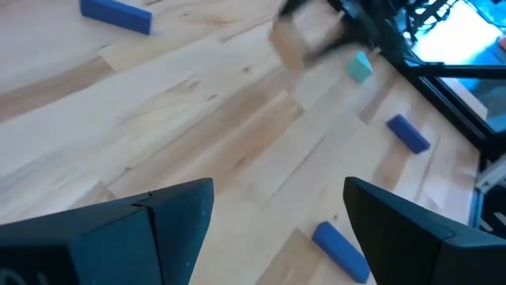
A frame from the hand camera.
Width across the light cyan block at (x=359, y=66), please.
44 millimetres
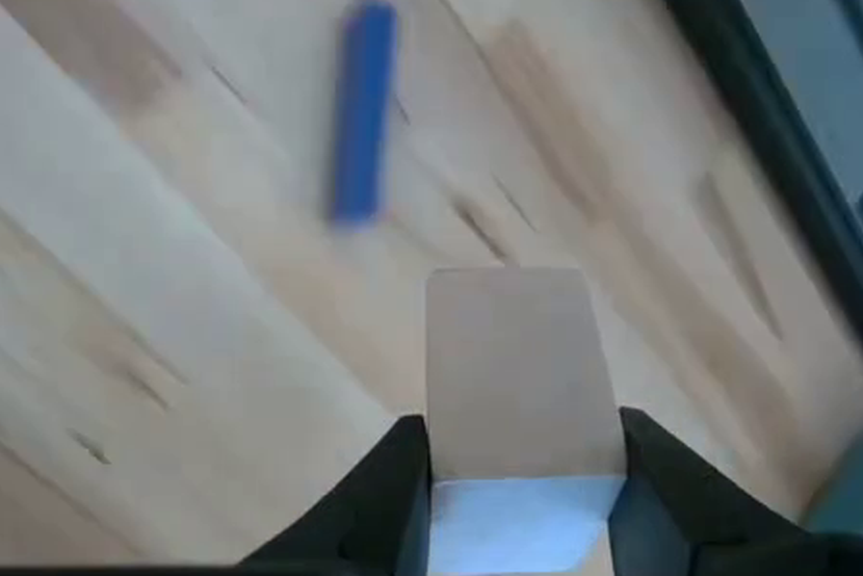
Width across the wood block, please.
28 millimetres
